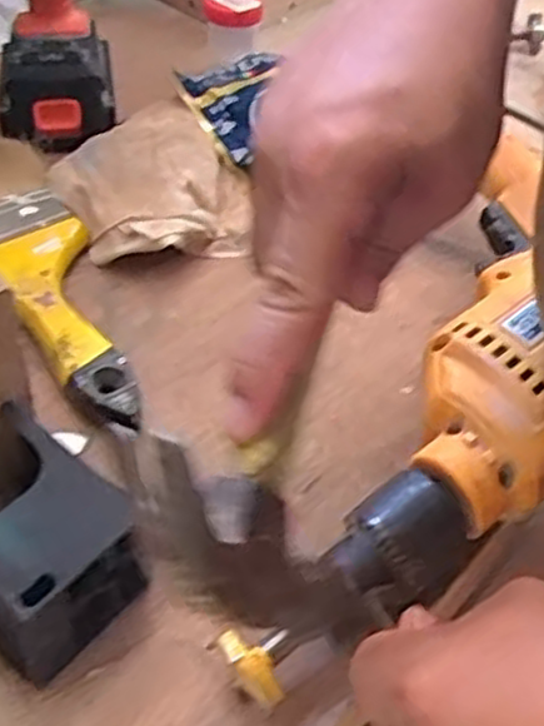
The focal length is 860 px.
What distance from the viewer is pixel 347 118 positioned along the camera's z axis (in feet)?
0.814

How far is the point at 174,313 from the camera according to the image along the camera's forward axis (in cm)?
48.4

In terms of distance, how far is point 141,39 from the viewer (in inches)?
25.82

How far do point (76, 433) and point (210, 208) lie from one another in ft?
0.527

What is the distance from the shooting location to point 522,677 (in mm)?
256

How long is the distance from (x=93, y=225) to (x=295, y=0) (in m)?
0.346

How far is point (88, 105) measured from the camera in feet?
1.908

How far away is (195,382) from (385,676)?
20.7 centimetres

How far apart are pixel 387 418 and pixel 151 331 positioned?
136mm

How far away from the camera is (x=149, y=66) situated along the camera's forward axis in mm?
624

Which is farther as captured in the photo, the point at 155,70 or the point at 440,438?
the point at 155,70

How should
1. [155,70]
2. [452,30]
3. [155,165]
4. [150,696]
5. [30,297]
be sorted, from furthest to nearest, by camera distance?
[155,70]
[155,165]
[30,297]
[150,696]
[452,30]

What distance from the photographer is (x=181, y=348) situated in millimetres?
465

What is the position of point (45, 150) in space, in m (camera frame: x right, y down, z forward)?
(-0.148, -0.140, 0.564)

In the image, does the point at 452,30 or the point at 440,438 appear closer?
the point at 452,30

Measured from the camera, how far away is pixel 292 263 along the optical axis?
258mm

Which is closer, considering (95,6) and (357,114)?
(357,114)

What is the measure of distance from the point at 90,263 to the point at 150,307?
1.96 inches

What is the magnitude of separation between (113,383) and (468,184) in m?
0.231

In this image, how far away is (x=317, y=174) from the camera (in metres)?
0.250

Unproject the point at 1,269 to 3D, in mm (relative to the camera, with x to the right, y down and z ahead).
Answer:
(-143, -52, 471)

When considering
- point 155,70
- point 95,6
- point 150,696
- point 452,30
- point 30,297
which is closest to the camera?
point 452,30

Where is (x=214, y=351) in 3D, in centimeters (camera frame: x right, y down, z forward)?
(-3.0, -0.8, 46.2)
